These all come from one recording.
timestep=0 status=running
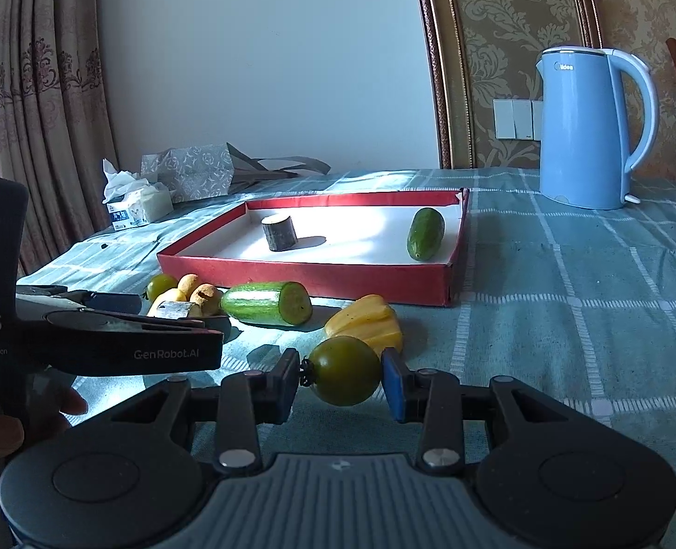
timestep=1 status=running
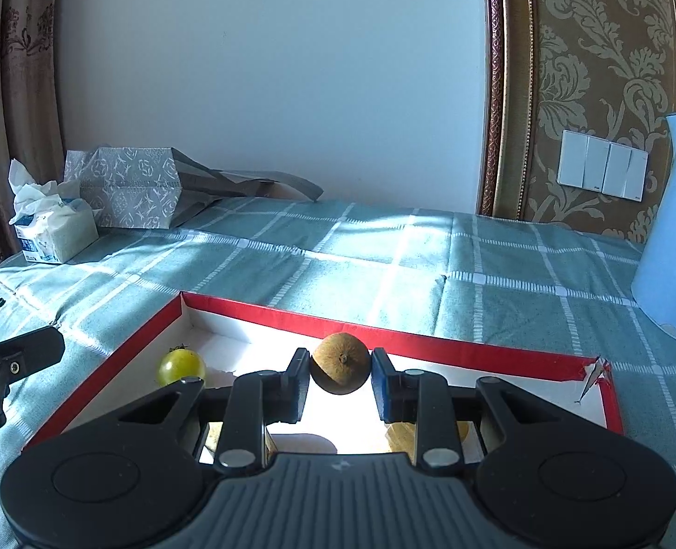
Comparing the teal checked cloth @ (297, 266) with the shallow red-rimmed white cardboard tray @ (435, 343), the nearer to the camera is the shallow red-rimmed white cardboard tray.
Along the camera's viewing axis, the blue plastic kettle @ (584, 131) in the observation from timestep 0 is 35.2 centimeters out.
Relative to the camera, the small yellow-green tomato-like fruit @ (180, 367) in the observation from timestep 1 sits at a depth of 19.4 centimeters.
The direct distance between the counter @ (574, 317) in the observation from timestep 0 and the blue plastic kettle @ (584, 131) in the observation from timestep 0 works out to 31.4 centimeters.
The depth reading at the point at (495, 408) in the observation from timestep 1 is 7.1 centimeters.
